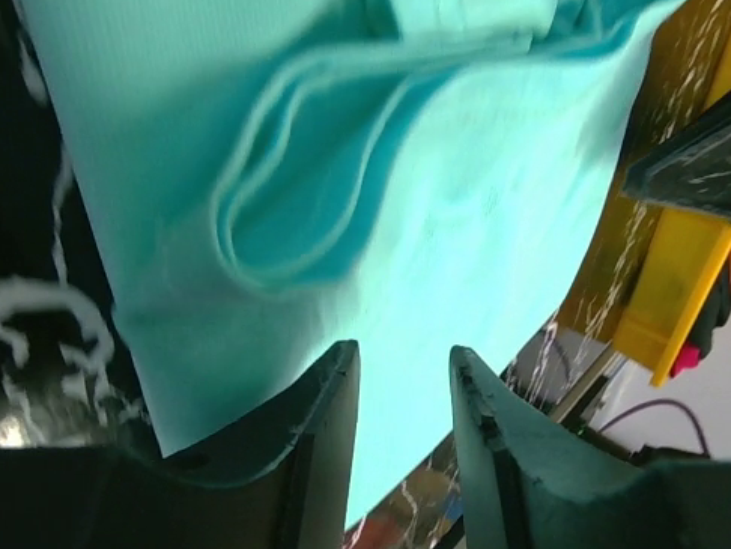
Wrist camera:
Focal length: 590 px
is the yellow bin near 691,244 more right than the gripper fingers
Yep

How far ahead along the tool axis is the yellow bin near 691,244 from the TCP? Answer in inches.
10.6 in

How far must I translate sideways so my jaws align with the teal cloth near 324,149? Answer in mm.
Left 16 mm

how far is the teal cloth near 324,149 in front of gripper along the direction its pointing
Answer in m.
0.019 m

